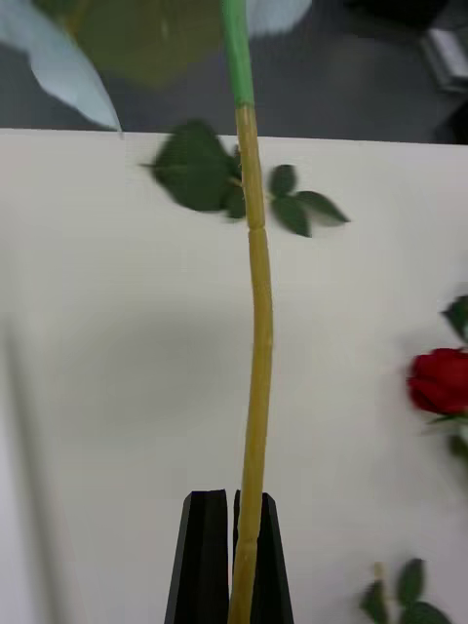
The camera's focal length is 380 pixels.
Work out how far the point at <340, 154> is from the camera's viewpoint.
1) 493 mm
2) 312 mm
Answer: 1
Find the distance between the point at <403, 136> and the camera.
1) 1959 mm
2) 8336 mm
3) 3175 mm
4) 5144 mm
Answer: 1
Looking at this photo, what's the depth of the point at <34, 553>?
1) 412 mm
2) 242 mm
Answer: 2
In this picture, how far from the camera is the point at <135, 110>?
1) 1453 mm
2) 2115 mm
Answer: 1
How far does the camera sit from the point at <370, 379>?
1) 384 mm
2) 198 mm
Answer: 1
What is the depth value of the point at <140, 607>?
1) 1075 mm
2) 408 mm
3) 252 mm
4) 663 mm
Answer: 3
